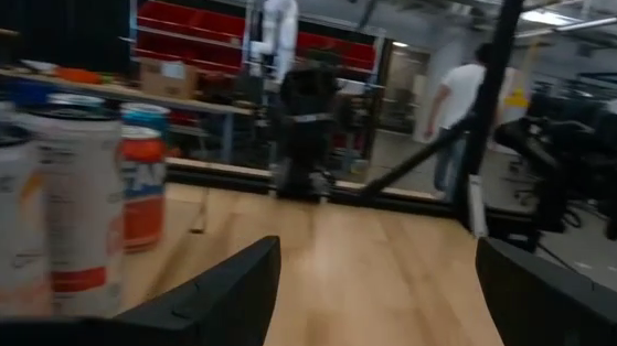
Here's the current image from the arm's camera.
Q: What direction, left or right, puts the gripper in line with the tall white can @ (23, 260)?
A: left
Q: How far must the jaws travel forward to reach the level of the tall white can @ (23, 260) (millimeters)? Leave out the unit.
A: 56
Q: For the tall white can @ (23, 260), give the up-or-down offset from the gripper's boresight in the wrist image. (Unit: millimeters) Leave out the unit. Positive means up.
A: -35
